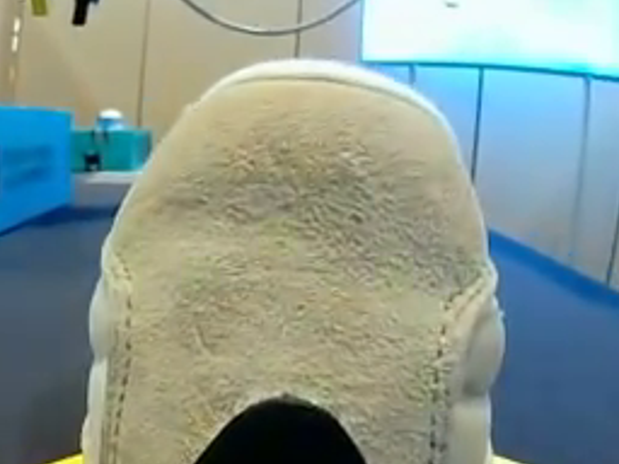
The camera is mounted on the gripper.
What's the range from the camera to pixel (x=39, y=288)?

33.1 centimetres

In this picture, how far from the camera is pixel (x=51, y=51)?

237.7 centimetres

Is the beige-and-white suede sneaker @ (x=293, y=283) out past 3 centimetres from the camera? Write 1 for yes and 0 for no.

1

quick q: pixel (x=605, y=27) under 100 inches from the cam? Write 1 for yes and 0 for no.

1

